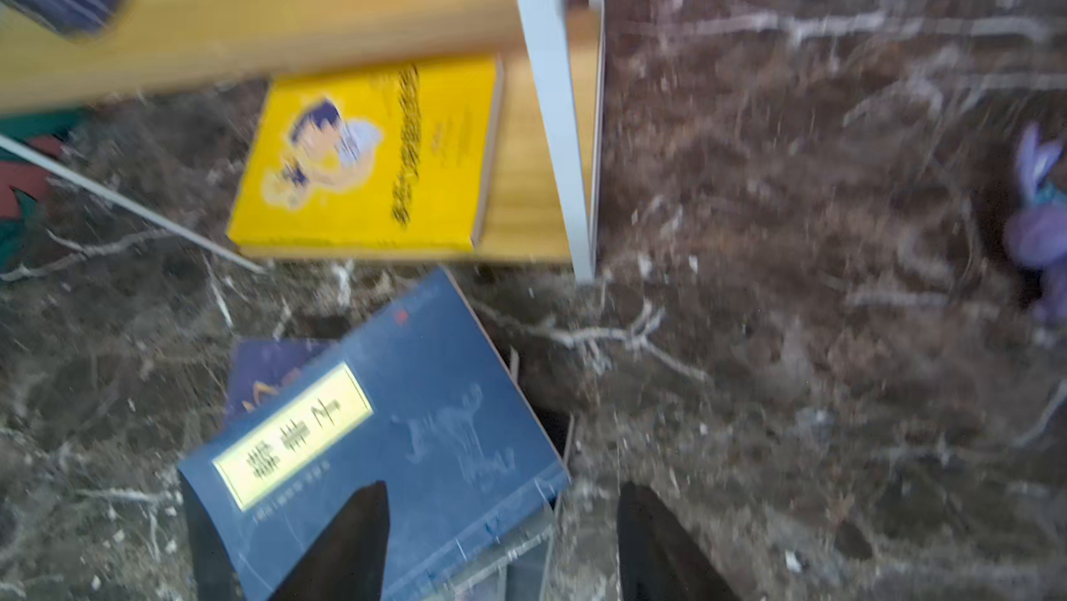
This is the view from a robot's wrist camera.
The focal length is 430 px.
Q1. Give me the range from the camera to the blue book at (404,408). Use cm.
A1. around 24.6 centimetres

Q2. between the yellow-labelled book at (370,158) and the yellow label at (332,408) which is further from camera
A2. the yellow-labelled book

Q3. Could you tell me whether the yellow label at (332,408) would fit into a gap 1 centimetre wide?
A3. no

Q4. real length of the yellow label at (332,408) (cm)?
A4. around 9.5 centimetres

